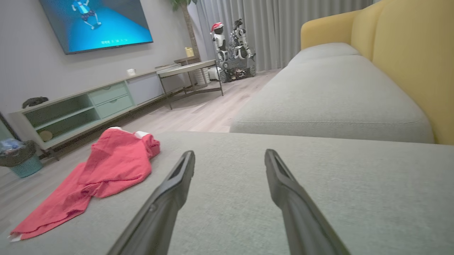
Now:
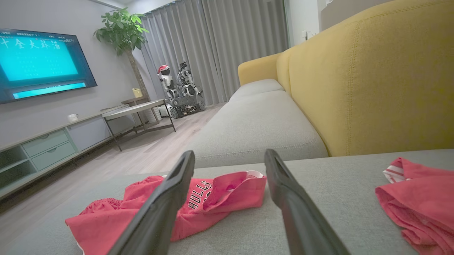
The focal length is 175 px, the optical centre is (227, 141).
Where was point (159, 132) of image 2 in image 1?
[207, 95]
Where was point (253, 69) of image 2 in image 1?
[321, 30]
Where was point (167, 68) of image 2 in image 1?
[221, 26]
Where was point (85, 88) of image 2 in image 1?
[142, 44]
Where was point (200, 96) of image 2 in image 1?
[252, 59]
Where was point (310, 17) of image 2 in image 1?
out of view
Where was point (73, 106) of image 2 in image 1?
[131, 61]
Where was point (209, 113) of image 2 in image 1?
[259, 79]
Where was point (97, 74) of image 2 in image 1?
[154, 29]
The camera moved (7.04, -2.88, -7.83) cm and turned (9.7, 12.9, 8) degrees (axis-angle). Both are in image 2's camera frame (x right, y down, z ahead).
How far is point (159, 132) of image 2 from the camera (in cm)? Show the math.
Same point in image 1: (207, 95)
Lens distortion: small
With the camera's turn undone = (207, 95) rotated by (-9.7, -12.9, -8) degrees = (162, 130)
Disparity in x = 162 − 159 = 3 px, too small to triangulate
Depth by eye ≈ 265.0 cm
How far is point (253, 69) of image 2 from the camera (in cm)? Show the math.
Same point in image 1: (321, 30)
Lens distortion: small
With the camera's turn undone = (321, 30) rotated by (-9.7, -12.9, -8) degrees = (258, 67)
Disparity in x = 258 − 253 = 5 px, too small to triangulate
Depth by eye ≈ 271.9 cm
